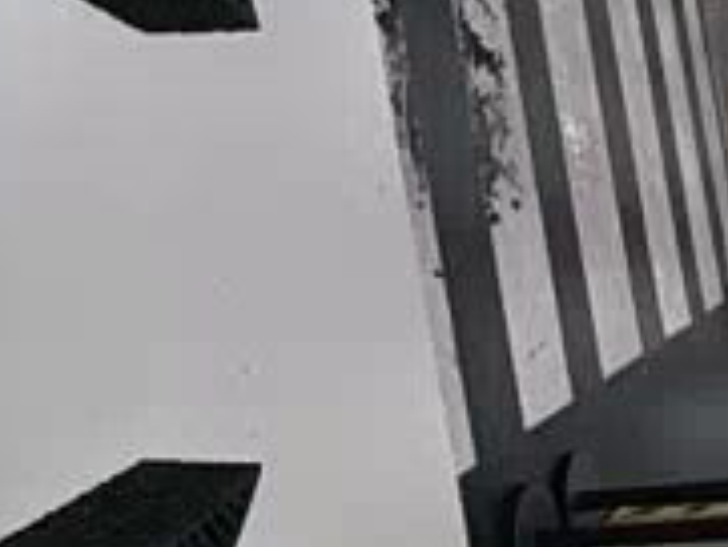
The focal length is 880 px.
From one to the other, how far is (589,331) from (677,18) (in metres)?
3.07

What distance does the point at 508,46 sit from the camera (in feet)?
9.38

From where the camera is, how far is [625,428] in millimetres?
3301

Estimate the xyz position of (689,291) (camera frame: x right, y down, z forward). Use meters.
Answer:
(1.750, 0.105, 4.491)

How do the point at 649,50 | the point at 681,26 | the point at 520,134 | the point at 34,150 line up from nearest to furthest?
the point at 34,150, the point at 520,134, the point at 649,50, the point at 681,26

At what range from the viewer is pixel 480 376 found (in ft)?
7.79

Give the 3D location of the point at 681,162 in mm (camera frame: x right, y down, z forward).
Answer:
(1806, -632, 4742)

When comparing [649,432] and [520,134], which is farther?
[649,432]

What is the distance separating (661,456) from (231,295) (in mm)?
3498

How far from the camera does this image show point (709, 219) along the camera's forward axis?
203.56 inches

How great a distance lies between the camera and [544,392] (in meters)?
2.72

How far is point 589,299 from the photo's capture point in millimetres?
3158

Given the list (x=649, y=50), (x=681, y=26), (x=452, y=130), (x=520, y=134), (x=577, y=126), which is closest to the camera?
(x=452, y=130)

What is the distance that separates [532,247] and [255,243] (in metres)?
2.32

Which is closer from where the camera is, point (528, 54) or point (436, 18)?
point (436, 18)

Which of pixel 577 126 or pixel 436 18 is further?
pixel 577 126

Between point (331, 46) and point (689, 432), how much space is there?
3922 millimetres

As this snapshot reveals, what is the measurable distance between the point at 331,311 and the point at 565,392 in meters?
2.39

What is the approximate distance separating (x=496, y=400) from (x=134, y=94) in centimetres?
206.2

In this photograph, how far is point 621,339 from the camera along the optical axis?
3422 mm

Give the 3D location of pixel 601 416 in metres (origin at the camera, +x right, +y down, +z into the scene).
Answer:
(0.859, 0.523, 3.094)

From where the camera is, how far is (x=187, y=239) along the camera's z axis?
1.682 feet

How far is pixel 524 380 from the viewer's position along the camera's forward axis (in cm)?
261.7
